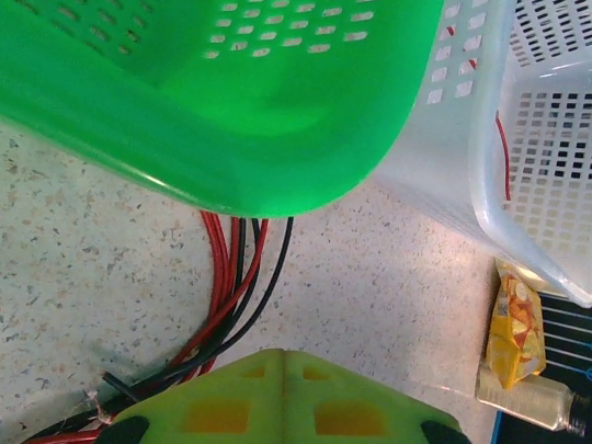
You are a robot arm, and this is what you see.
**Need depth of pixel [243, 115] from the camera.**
13.4 centimetres

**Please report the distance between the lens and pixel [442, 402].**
43.6 centimetres

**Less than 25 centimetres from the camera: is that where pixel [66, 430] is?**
yes

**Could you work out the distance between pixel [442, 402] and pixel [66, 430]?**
38.0 centimetres

